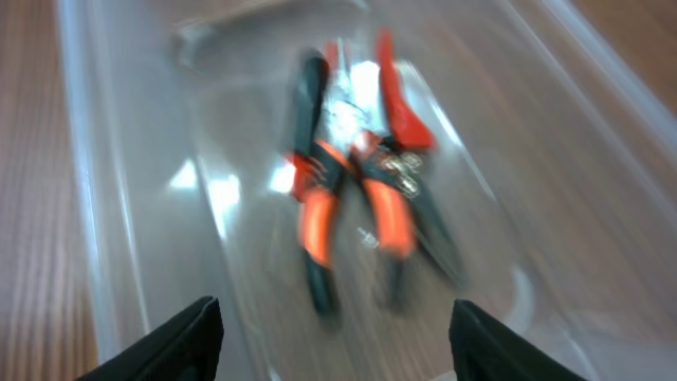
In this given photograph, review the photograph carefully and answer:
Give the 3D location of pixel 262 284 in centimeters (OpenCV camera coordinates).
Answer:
(-4.0, 5.2, 18.9)

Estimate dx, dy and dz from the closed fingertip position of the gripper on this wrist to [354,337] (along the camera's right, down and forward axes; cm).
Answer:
(1.0, 4.2, 8.3)

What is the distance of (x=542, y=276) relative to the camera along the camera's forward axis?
0.186m

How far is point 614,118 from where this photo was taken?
222 mm

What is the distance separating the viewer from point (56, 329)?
0.184 meters

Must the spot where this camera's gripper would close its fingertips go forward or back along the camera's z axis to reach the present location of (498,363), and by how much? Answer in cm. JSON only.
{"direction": "back", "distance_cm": 2.7}

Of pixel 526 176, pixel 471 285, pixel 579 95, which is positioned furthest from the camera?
pixel 579 95

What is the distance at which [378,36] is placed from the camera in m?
0.250

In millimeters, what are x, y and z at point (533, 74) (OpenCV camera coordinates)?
(137, -79, 236)

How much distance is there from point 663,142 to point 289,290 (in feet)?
0.818

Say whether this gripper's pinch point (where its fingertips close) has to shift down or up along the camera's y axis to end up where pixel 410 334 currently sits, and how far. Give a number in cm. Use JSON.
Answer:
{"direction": "down", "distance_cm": 4.1}

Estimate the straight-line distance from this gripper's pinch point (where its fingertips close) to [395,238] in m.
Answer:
0.090

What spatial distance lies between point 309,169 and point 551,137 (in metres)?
0.157

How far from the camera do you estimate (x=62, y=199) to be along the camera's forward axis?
0.212m

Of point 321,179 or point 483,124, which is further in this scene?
point 483,124

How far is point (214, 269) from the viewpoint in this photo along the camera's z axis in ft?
0.634

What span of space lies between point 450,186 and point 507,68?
0.337ft

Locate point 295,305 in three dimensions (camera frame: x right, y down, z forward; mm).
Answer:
(-21, 63, 185)

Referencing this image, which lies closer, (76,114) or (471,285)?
(471,285)

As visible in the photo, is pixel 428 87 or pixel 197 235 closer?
pixel 197 235

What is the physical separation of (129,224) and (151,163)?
0.041 meters

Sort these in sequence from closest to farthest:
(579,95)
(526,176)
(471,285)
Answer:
1. (471,285)
2. (526,176)
3. (579,95)

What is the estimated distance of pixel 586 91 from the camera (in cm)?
23.0

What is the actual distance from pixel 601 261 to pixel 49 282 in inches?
12.27

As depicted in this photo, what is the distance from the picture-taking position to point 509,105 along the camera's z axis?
0.745ft

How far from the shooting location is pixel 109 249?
0.199 meters

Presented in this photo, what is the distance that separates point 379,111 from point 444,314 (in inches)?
4.81
